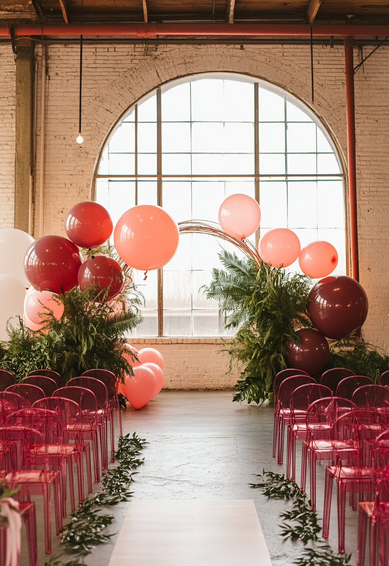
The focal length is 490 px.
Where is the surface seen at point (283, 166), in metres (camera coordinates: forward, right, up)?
(9.71, 1.75, 2.30)

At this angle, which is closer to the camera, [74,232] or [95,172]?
[74,232]

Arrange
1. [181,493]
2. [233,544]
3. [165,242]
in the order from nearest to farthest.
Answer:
[233,544] → [181,493] → [165,242]

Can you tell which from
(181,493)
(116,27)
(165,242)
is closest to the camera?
(181,493)

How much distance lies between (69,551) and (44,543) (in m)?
0.24

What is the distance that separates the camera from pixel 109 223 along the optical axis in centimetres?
548

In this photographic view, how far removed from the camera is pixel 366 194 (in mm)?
9438

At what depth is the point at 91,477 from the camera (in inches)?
169

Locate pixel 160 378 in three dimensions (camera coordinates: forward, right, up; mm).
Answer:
(7516, -515, -1449)

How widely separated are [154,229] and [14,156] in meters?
5.77

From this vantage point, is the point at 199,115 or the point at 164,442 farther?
the point at 199,115

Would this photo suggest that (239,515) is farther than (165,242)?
No

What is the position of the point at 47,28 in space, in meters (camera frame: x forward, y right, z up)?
(8.95, -2.65, 4.60)

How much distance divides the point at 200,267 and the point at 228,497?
233 inches

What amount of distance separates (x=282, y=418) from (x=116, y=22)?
8.05m

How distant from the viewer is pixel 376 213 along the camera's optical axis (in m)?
9.43

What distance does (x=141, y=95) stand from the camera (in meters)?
9.54

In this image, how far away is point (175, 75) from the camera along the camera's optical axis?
9562mm

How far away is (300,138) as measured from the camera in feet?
32.0

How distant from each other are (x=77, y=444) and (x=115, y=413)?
3.31 metres

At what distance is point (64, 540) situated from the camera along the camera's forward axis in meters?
3.24

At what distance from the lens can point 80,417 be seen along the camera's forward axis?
427 centimetres

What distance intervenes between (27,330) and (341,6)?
8.11 metres
